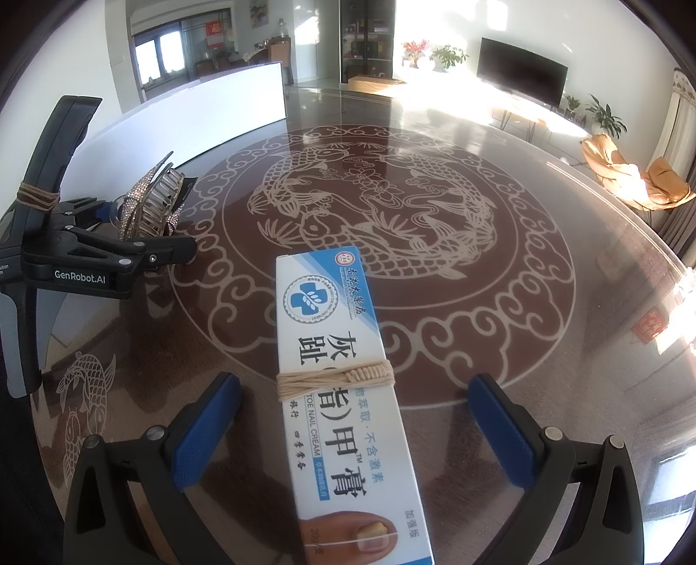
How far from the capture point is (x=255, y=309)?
13.9 centimetres

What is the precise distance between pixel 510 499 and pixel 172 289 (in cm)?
22.3

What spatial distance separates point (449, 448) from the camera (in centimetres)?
9.7

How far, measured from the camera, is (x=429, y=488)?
8.7 cm

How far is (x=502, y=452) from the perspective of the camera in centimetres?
7.2

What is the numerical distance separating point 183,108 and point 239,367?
32.5 cm

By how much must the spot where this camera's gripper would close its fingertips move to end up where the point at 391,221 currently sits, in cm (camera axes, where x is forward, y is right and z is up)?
(5.2, 2.6, 9.1)

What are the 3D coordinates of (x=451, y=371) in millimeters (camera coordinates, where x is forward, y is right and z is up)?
(118, 47, -35)

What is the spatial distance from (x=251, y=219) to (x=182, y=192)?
0.066 meters

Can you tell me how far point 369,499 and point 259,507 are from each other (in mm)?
54

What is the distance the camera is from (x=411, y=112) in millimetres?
373

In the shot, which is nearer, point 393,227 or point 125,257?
point 125,257

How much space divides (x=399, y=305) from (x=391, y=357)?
30 mm

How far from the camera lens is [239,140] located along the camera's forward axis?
30.0 cm

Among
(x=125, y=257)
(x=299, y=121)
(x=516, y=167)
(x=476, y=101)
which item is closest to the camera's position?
(x=125, y=257)

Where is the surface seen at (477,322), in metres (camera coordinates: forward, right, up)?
(0.134, 0.068, -0.013)

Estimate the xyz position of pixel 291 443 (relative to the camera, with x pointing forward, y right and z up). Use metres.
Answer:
(0.076, -0.020, -0.047)

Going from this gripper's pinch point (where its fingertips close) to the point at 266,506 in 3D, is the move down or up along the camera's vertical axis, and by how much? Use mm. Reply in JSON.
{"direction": "down", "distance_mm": 50}

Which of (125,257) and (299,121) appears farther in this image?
(299,121)

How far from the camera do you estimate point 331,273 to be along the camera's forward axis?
120mm

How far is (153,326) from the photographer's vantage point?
5.17 inches

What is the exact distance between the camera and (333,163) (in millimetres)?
237

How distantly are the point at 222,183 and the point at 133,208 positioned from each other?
110 millimetres

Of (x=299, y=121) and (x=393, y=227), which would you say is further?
(x=299, y=121)

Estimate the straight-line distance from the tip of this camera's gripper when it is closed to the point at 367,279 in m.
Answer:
0.052

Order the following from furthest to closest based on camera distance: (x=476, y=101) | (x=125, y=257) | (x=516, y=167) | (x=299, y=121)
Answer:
(x=476, y=101) → (x=299, y=121) → (x=516, y=167) → (x=125, y=257)

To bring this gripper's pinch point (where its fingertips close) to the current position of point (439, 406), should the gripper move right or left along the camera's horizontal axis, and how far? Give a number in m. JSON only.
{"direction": "right", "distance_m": 0.038}
